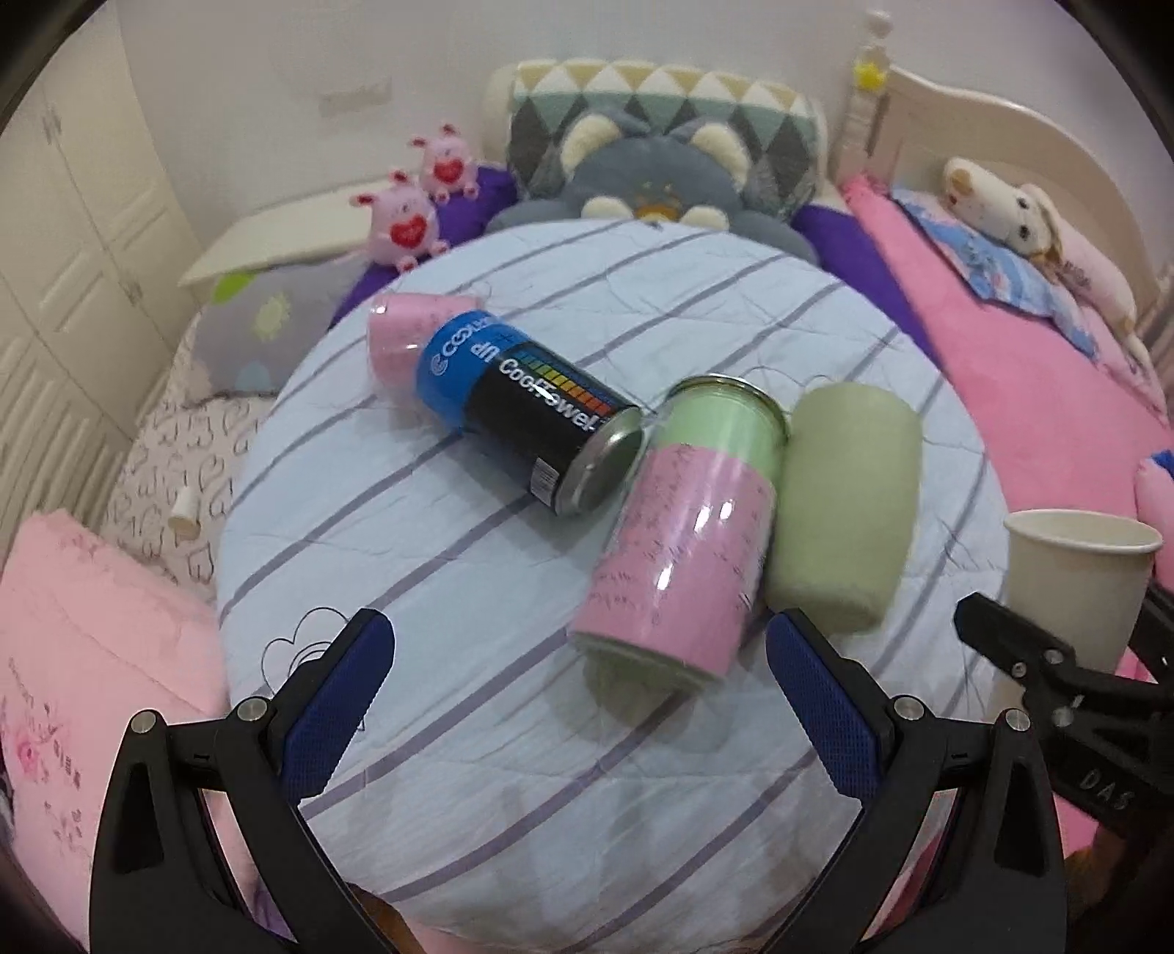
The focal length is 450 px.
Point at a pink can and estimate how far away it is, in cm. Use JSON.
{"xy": [674, 581], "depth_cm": 15.1}
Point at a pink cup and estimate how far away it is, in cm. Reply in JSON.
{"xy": [401, 323], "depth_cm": 22.6}
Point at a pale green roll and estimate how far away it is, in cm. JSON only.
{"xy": [850, 481], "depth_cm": 16.6}
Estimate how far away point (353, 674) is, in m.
0.085
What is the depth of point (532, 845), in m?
0.150
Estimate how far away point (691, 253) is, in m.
0.353
